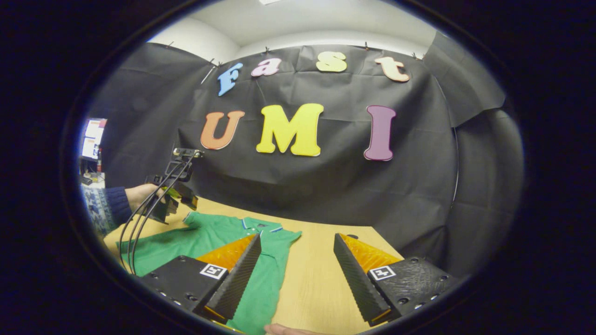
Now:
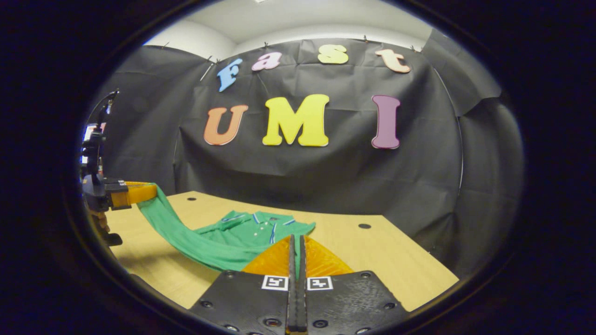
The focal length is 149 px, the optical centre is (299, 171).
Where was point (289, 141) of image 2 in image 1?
[282, 150]
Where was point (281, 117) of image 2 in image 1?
[275, 126]
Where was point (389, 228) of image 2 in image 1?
[377, 239]
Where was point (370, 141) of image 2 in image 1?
[362, 152]
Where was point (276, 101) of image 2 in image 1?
[272, 108]
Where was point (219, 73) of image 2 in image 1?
[219, 77]
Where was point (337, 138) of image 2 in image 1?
[330, 148]
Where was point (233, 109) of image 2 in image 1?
[230, 114]
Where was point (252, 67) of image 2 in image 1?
[252, 72]
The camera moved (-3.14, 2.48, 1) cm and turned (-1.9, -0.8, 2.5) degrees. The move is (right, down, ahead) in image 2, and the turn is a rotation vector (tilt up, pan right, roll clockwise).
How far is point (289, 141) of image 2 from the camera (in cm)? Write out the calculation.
In image 1: (282, 150)
Lens distortion: small
Corrected for the turn = (282, 150) rotated by (1.9, 0.8, -2.5) degrees = (283, 146)
Shift in x = 283 - 289 = -6 px, too small to triangulate
Depth by eye: about 69.9 cm
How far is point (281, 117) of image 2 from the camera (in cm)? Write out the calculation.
In image 1: (275, 126)
Lens distortion: too large to triangulate
Depth by eye: about 70.8 cm
